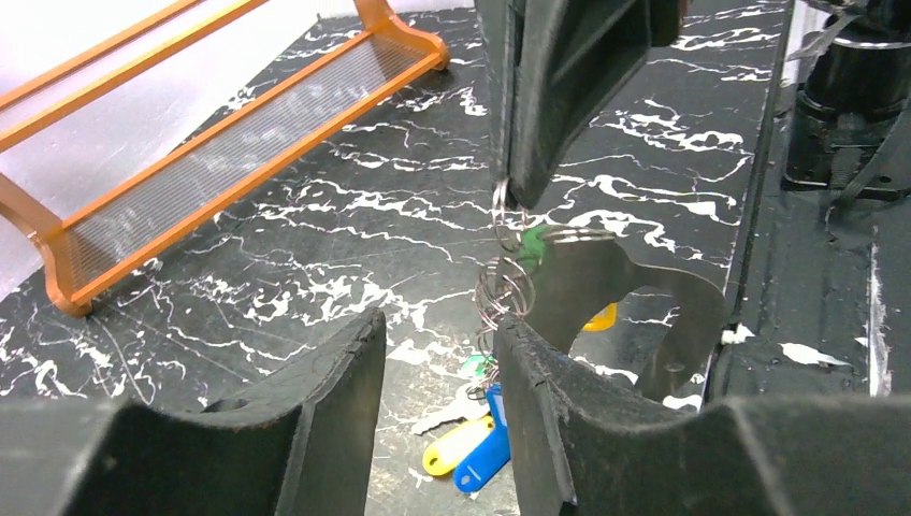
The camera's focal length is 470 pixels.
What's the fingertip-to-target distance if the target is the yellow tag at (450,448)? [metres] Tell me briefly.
It's 0.157 metres.
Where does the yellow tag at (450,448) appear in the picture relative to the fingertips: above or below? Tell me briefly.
The yellow tag at (450,448) appears below the fingertips in the picture.
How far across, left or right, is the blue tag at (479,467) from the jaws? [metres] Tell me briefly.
0.021 metres to the right or so.
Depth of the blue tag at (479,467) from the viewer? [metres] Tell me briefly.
That's 0.263 metres.
